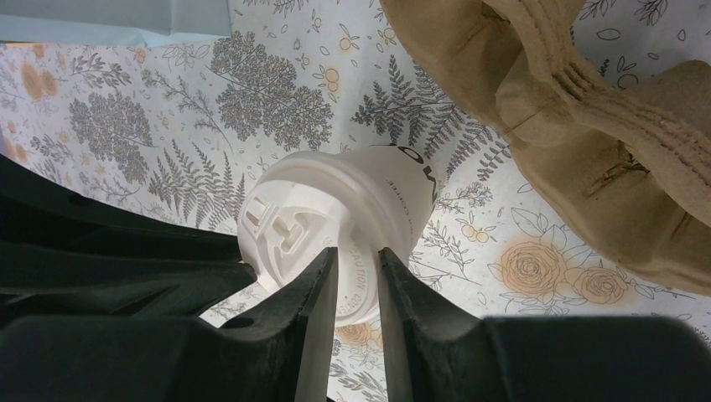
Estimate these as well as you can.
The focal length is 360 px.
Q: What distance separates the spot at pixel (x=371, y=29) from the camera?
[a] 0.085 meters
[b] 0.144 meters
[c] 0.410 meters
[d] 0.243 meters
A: d
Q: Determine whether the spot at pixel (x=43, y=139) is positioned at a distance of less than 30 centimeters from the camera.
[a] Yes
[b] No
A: b
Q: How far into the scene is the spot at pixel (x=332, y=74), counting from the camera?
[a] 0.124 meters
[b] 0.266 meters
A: b
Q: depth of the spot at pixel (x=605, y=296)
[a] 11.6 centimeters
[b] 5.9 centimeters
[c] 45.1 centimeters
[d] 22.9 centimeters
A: d
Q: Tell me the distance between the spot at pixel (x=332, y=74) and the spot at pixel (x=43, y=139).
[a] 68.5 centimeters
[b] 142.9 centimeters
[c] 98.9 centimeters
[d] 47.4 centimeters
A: d
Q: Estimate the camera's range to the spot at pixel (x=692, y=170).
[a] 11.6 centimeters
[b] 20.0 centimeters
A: a
